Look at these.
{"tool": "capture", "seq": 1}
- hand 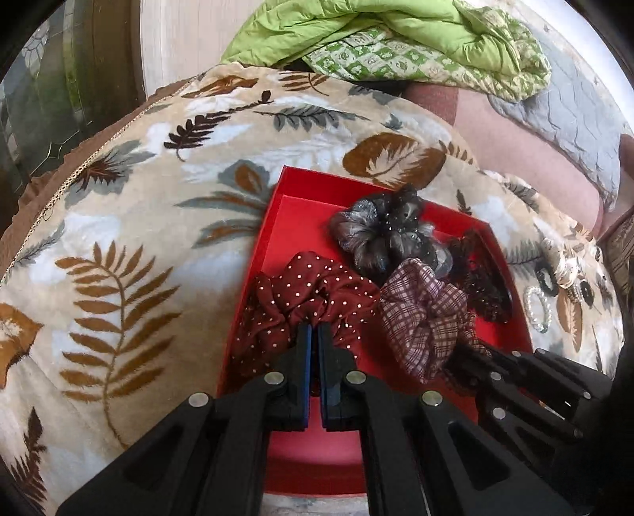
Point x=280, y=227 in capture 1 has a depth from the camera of 0.209 m.
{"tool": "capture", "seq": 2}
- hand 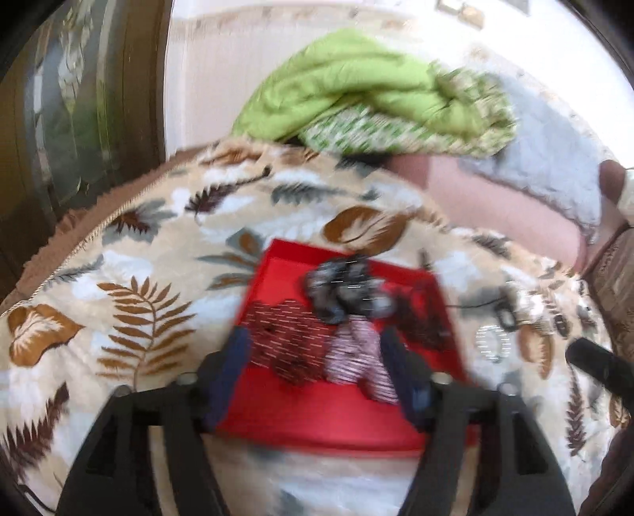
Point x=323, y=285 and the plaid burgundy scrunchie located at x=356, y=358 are 0.088 m apart.
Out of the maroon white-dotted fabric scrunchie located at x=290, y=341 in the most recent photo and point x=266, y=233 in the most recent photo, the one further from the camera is point x=266, y=233 in the most recent photo.
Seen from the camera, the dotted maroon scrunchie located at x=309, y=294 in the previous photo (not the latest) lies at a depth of 0.133 m.
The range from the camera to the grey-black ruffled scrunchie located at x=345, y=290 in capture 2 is 0.250 m.
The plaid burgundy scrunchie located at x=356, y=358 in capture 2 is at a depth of 0.207 m.
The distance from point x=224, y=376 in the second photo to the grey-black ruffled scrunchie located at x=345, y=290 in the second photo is 0.183 m.
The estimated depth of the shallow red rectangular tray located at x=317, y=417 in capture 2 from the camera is 0.182 m.
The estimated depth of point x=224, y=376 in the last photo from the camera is 0.080 m.
